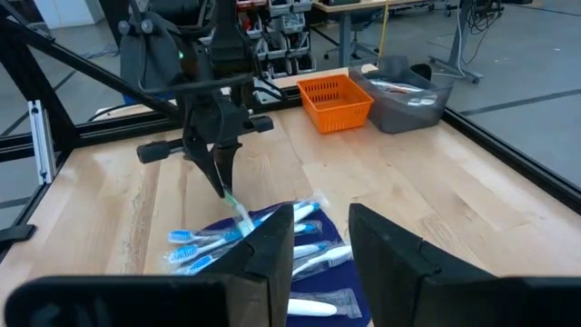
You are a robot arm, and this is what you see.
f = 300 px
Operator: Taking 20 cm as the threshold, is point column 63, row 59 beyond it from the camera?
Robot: Yep.
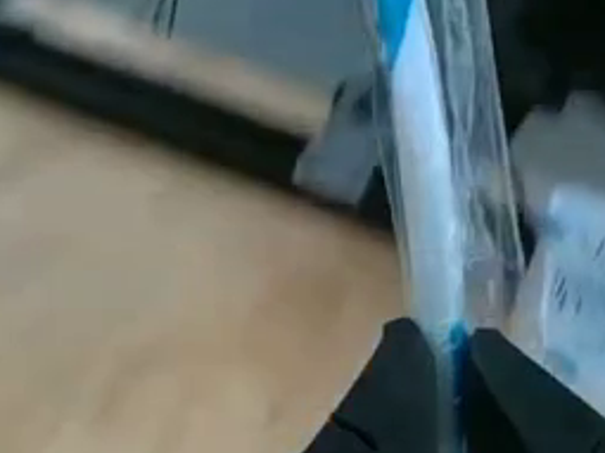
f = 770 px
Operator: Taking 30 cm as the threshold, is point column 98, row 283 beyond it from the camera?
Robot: Yep.
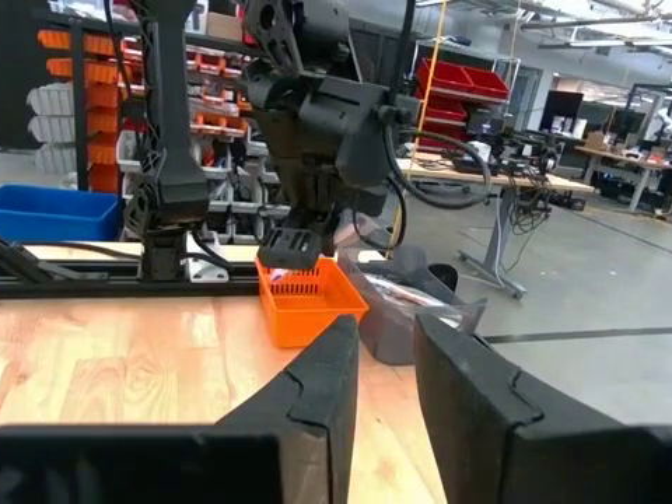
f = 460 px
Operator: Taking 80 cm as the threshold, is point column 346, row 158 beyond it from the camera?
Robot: Nope.
